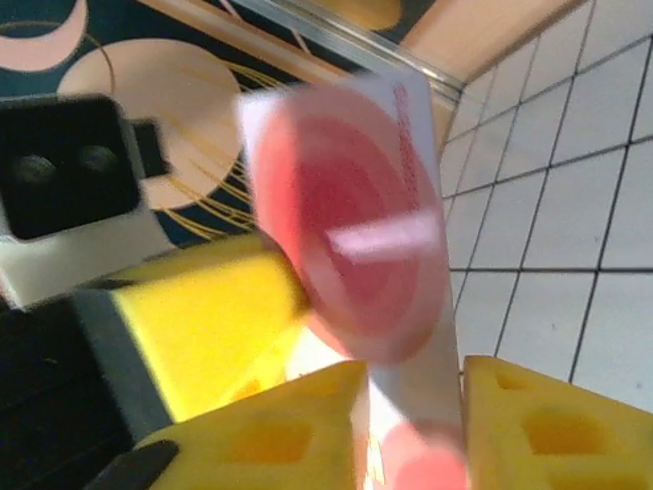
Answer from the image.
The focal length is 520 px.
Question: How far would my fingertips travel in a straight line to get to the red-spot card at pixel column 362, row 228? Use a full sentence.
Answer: The red-spot card at pixel column 362, row 228 is located 1.2 inches from the end effector's fingertips.

